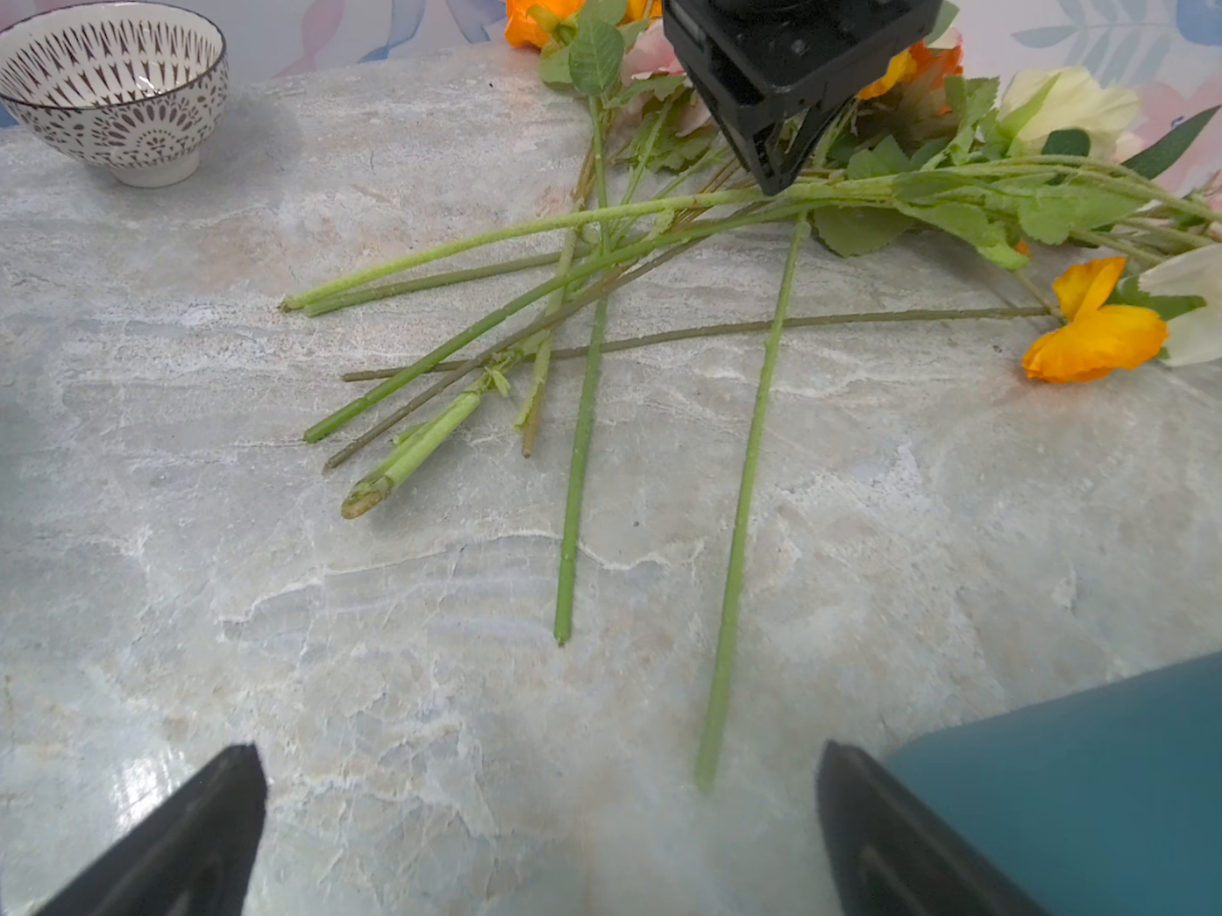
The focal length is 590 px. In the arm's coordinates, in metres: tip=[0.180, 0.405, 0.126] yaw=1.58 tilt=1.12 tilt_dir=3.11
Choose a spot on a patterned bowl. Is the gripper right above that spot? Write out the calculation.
Patterned bowl: pixel (110, 78)
Spot straight below the gripper: (501, 848)
Error right in the image ≈ -0.242 m
Error up in the image ≈ 0.353 m
Image right, in the arm's axes = (cos(yaw), sin(yaw)) = (cos(1.58), sin(1.58)) = (-0.009, 1.000)
Image up, in the arm's axes = (-sin(yaw), cos(yaw)) = (-1.000, -0.009)
Move = error right * image right + error up * image up = -0.242 * (-0.009, 1.000) + 0.353 * (-1.000, -0.009) = (-0.351, -0.245) m
Goal = tip + move = (0.180, 0.405) + (-0.351, -0.245) = (-0.171, 0.160) m
Distance to move = sqrt((-0.351)^2 + (-0.245)^2) = 0.428 m
Lined up (within 0.02 m)? 0.428 >= 0.02, so no
